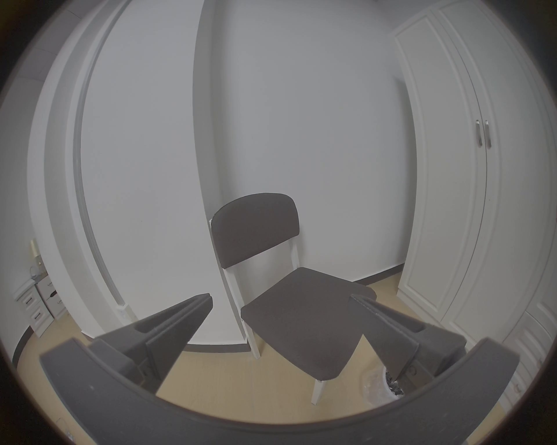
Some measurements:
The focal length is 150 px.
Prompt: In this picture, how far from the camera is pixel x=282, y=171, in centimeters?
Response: 72.7 centimeters

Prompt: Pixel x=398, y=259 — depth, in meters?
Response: 1.048 meters

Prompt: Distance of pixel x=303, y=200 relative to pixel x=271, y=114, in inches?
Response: 18.6 inches

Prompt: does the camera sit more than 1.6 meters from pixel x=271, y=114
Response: no

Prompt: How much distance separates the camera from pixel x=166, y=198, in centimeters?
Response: 41.6 centimeters

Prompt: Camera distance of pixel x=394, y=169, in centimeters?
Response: 81.5 centimeters

